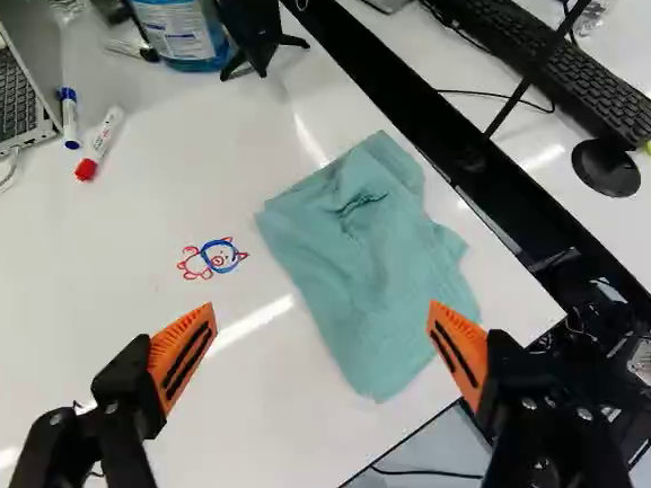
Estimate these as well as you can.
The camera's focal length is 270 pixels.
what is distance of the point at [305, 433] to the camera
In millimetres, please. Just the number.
247
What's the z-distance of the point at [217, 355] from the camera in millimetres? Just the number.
274
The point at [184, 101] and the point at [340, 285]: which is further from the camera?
point at [184, 101]
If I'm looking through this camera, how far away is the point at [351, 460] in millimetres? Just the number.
238
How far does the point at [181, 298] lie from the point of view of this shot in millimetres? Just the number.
297
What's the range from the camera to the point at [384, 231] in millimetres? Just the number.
285
